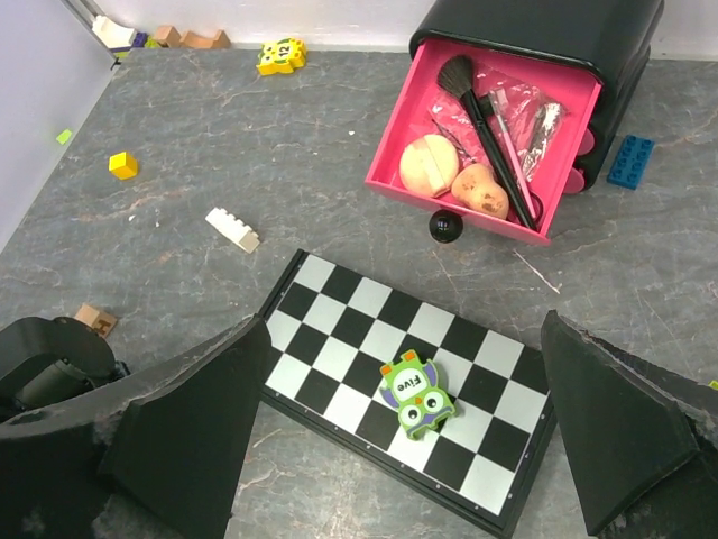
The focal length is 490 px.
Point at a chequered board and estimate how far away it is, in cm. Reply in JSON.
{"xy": [343, 322], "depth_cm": 49.2}
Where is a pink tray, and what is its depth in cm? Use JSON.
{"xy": [571, 87], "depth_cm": 42.1}
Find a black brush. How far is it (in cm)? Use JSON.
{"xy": [456, 75], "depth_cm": 45.6}
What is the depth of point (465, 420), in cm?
42.9
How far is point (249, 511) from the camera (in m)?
0.469
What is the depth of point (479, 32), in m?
0.423
